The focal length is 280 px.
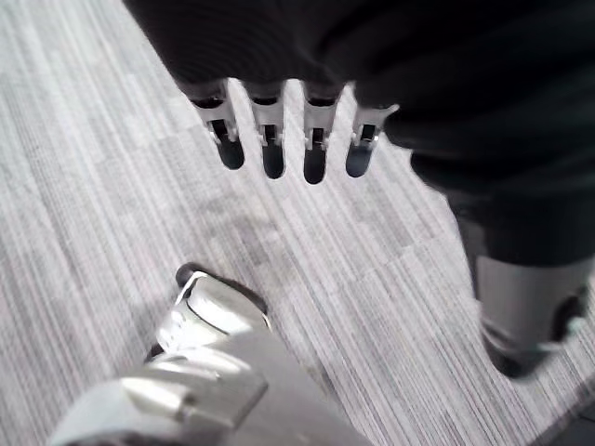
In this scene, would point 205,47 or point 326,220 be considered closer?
point 205,47

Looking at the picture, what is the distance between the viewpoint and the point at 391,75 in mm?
64

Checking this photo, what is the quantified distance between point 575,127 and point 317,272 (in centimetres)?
52.4

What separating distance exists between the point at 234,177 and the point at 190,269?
21.0cm

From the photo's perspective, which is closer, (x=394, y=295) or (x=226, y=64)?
(x=226, y=64)

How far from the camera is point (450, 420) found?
536 mm

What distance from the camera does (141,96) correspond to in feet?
2.029

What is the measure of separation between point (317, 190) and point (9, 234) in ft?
1.975

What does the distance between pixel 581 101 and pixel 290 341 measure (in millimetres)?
545

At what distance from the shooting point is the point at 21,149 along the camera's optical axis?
567 mm

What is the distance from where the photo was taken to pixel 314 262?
22.83 inches

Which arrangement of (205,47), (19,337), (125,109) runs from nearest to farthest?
1. (205,47)
2. (19,337)
3. (125,109)

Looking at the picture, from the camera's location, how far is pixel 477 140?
0.065m

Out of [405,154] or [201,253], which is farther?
[405,154]

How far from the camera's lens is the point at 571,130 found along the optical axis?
6.5cm

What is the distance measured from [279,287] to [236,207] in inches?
7.41

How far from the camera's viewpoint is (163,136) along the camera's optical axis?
1.985ft

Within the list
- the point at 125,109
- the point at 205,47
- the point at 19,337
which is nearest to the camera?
the point at 205,47

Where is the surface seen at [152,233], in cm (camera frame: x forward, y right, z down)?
(56.1, -30.6, 0.5)

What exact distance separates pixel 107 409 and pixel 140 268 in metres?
0.411

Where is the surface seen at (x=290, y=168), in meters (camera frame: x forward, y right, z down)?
(0.619, -0.033, -0.138)

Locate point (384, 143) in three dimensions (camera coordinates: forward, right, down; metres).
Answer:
(0.655, 0.183, -0.204)

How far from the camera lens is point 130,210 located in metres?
0.567
